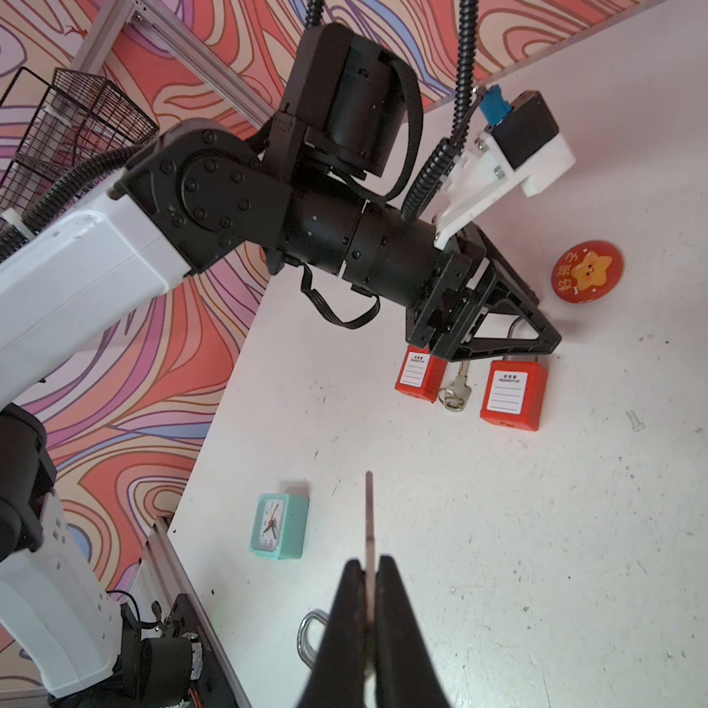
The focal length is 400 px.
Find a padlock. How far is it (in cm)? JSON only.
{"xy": [424, 370], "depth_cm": 36.7}
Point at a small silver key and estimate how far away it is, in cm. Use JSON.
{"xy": [455, 394], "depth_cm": 35.2}
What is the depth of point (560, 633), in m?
0.240
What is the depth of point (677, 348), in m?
0.249
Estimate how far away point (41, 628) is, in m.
0.324
